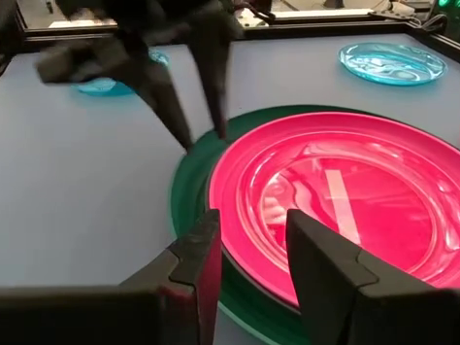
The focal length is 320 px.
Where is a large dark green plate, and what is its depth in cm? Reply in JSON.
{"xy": [266, 319], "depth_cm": 16.3}
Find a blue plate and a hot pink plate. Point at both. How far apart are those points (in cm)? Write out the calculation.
Blue plate: at (388, 63), depth ≈ 48.2 cm
Hot pink plate: at (354, 168), depth ≈ 25.9 cm
Difference across the image ≈ 21.9 cm
Depth difference = 48.2 - 25.9 = 22.3 cm
Distance = √(difference across the image² + depth difference²) = √(21.9² + 22.3²) = 31.3 cm
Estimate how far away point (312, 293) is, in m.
0.082
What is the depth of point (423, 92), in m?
0.421
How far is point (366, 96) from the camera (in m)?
0.410
